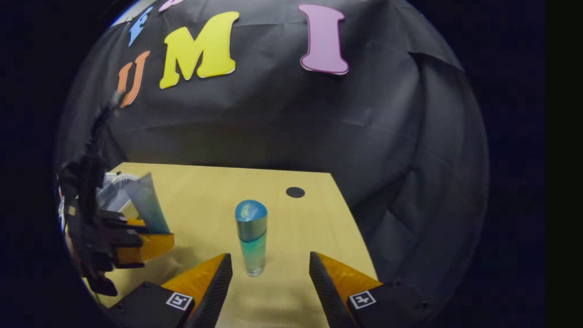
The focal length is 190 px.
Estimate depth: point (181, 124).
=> Approx. 640 mm.
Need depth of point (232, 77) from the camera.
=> Approx. 577 mm.
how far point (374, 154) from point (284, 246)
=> Approx. 566 mm.
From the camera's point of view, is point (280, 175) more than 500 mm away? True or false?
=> True.
